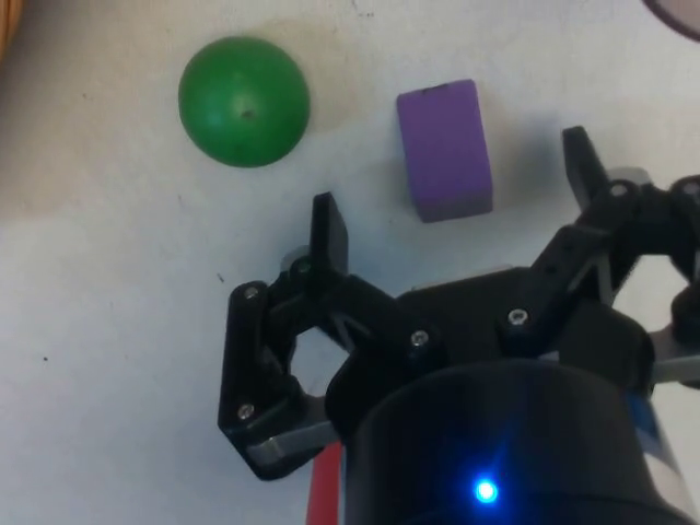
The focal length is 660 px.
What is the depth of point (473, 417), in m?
0.112
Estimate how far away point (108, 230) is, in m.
0.292
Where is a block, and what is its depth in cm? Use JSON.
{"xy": [443, 149], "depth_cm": 23.7}
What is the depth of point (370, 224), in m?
0.283
